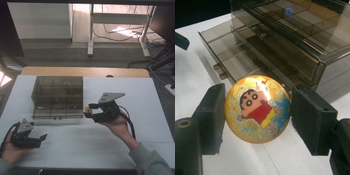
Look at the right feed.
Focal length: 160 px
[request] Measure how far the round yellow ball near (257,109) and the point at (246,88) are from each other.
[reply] Around 0.5 in.
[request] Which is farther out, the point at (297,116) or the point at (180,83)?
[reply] I'd go with the point at (180,83).
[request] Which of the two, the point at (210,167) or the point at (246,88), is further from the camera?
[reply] Looks like the point at (210,167).
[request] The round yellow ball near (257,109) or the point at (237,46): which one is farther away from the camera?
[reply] The point at (237,46) is the more distant one.
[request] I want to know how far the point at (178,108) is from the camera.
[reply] I'd say 9.8 in.
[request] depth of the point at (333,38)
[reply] It's 7.6 in away.
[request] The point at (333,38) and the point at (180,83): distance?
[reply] Roughly 10.2 in.
